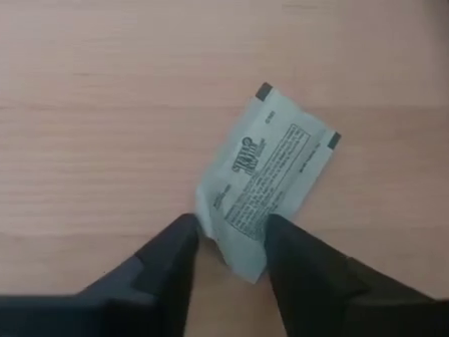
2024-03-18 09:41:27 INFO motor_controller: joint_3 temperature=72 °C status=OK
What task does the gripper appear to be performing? Picking up a small packet
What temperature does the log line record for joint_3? The log line records a temperature of 72 °C for joint_3.
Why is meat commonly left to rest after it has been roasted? Resting allows the meat to retain more of its juices when it is carved.
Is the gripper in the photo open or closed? The gripper is open, with its two fingers apart.
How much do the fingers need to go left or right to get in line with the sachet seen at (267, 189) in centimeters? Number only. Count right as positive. 1.2
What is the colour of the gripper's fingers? Black
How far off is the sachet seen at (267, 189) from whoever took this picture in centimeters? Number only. 11.0
